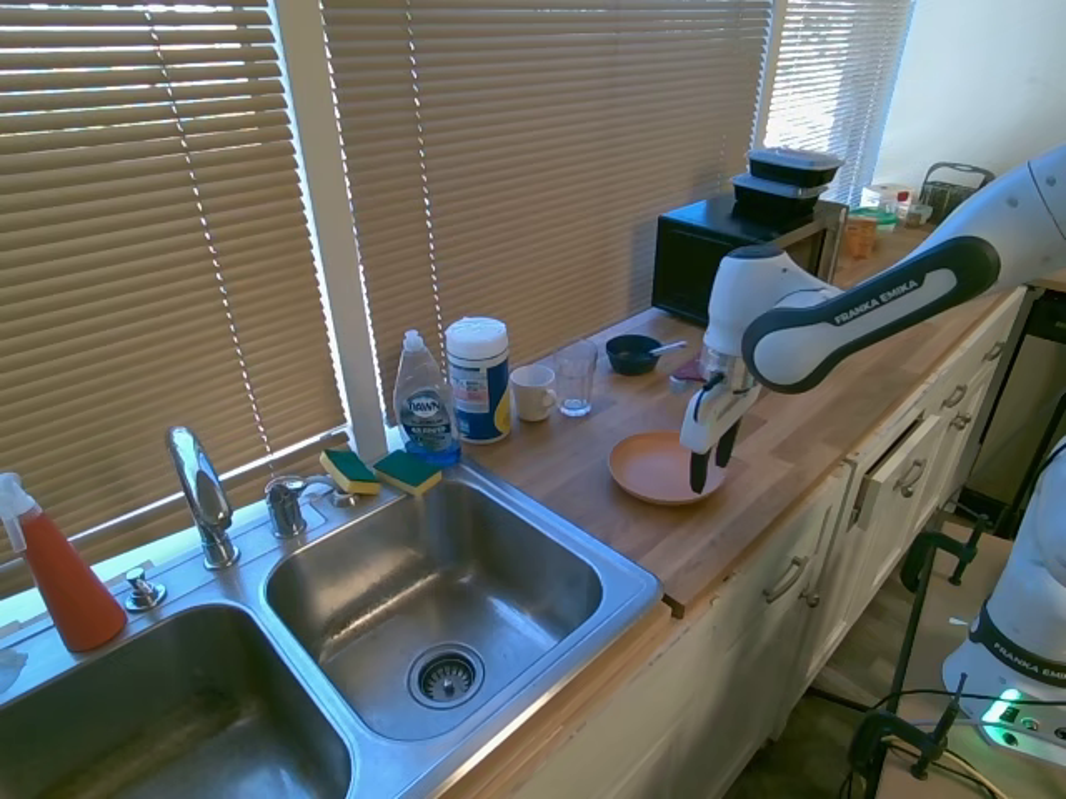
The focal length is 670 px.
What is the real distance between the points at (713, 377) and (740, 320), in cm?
8.3
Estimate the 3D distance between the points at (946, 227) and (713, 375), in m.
0.313
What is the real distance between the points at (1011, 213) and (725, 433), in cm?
47.4
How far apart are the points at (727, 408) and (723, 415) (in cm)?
1.1
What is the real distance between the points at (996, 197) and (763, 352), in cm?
25.7
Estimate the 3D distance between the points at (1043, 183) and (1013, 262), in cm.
7.1
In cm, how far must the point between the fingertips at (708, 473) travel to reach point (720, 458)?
4.1
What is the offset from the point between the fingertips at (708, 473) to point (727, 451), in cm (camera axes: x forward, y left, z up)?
1.3, -3.1, 3.2
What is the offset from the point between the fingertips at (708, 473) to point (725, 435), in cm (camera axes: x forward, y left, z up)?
0.3, -2.6, 5.8
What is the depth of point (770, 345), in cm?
74.0
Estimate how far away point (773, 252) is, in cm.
81.5
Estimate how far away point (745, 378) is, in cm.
87.8
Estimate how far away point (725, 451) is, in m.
1.025
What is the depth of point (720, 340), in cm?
86.8
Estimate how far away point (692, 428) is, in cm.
87.7
